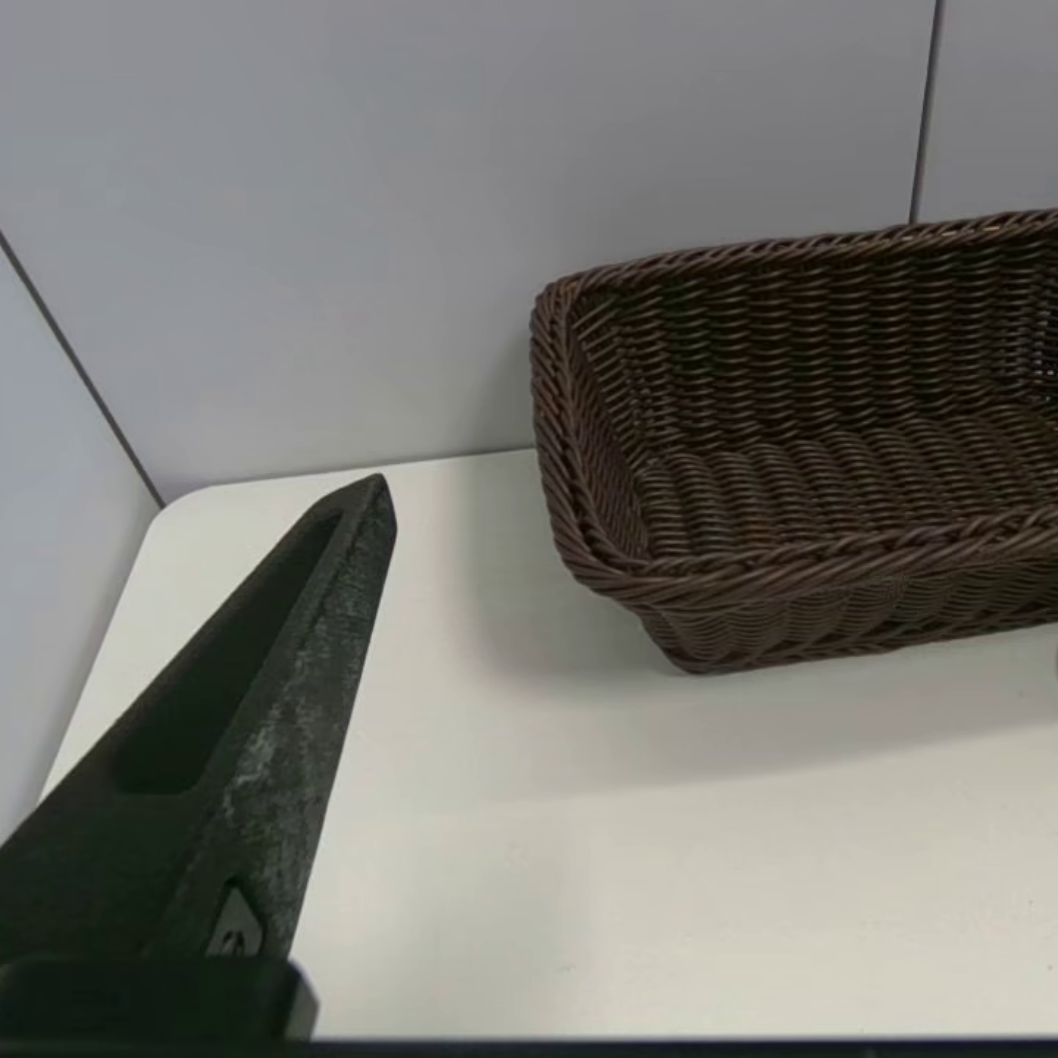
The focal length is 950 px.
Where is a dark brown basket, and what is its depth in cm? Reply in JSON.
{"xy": [904, 426], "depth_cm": 48.7}
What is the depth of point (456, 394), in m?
0.486
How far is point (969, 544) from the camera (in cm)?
31.1
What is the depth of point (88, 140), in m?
0.383
